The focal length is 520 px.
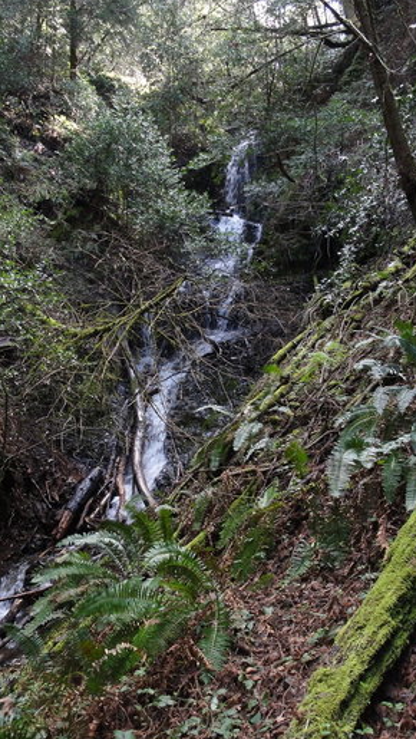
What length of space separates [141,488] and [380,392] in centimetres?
335

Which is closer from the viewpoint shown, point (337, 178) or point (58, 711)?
point (58, 711)

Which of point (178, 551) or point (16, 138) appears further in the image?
point (16, 138)

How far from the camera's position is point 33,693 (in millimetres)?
3044

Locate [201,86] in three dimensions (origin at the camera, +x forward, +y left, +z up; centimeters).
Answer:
(1330, 15, 710)

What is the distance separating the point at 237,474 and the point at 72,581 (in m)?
1.76

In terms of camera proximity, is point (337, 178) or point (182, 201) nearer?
point (337, 178)

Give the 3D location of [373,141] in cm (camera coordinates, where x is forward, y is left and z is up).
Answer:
(751, -238, 327)

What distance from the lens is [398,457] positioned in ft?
10.3

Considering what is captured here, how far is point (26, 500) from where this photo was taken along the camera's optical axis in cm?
733

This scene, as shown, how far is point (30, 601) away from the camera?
5983mm

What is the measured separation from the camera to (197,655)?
290 cm

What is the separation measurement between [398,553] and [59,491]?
6122 mm

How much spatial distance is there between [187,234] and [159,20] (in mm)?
8257

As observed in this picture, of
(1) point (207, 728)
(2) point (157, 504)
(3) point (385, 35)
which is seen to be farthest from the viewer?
(3) point (385, 35)

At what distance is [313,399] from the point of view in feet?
16.3

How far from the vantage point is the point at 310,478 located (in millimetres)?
3921

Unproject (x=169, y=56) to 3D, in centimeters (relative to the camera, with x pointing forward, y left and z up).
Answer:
(1470, 105, 866)

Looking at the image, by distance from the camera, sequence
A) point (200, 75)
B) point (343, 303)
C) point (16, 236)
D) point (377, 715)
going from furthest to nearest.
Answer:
point (200, 75), point (16, 236), point (343, 303), point (377, 715)

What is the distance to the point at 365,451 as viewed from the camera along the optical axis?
329 centimetres

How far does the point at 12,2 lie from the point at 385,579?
14.4 metres

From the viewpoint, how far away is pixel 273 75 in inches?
266

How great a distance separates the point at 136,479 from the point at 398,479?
12.5ft
